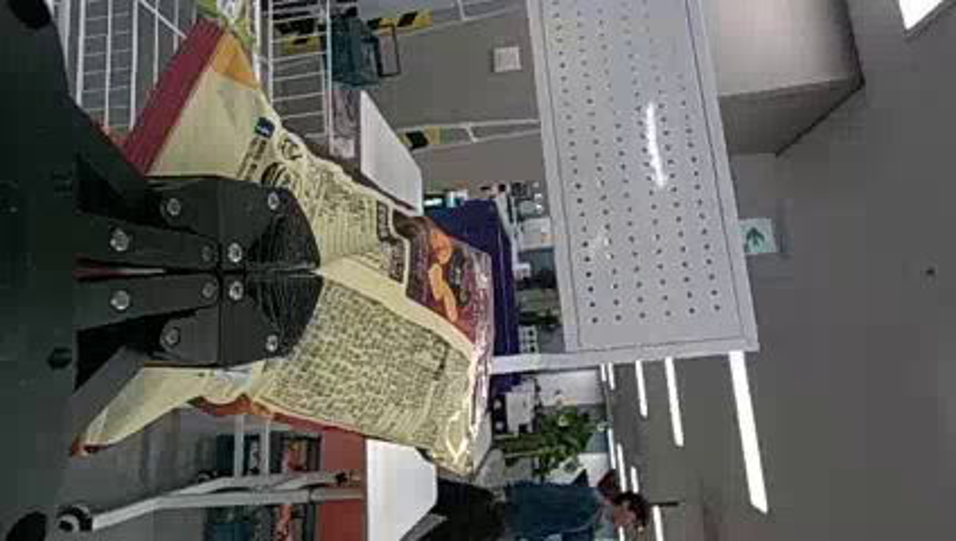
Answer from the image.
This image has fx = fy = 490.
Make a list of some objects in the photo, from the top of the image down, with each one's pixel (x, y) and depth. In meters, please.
1. white table: [386, 161]; 1.528 m
2. green exit sign: [758, 235]; 2.995 m
3. white perforated metal panel: [650, 260]; 0.508 m
4. green potted plant: [562, 433]; 8.151 m
5. white table: [402, 485]; 1.315 m

